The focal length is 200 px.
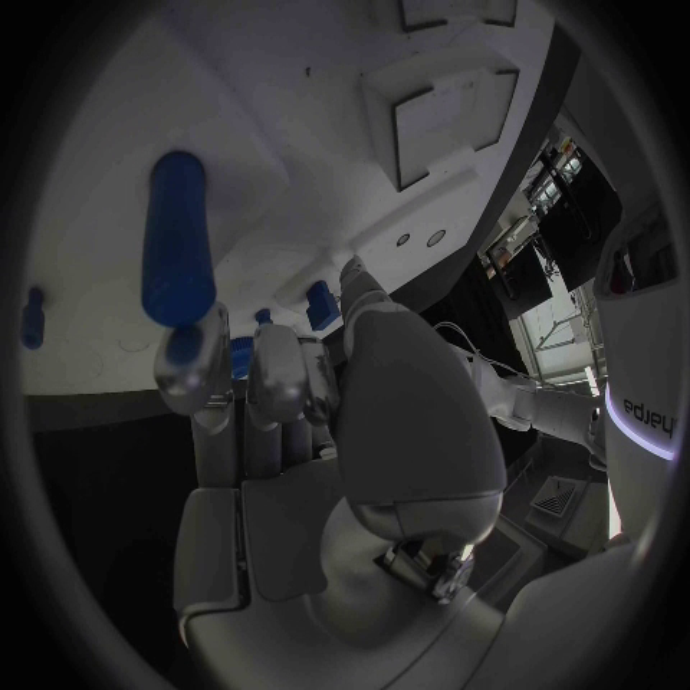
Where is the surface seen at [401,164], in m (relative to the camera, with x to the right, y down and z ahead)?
(0.025, -0.059, 0.064)

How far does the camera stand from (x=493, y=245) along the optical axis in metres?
1.124

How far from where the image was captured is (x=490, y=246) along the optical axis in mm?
1126

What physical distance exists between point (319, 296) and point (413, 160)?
0.316 feet

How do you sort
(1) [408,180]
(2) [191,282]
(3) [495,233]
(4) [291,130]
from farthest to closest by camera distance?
(3) [495,233] → (1) [408,180] → (4) [291,130] → (2) [191,282]

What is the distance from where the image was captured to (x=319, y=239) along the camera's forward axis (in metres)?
0.115

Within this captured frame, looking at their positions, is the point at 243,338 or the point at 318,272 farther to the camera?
the point at 243,338

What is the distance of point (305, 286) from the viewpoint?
0.143 m

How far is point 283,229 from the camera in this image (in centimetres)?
9.4

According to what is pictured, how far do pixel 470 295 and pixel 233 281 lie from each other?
1.562 meters

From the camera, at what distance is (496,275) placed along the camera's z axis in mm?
1202

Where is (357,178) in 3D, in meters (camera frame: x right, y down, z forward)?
(0.009, -0.068, 0.086)

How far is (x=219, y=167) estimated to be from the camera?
43mm

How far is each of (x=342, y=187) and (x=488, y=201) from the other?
0.203 metres

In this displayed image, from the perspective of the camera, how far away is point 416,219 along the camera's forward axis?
128 mm

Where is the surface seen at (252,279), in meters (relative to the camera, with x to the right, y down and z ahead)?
(-0.057, -0.033, 0.115)

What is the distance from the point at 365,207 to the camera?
108mm

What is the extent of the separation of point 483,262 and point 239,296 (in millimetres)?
1880

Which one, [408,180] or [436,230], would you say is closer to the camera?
[408,180]

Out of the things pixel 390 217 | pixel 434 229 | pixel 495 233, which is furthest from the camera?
pixel 495 233

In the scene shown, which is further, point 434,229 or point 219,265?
point 434,229

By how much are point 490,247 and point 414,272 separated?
146.7cm

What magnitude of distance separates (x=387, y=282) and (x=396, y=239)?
3.35 inches
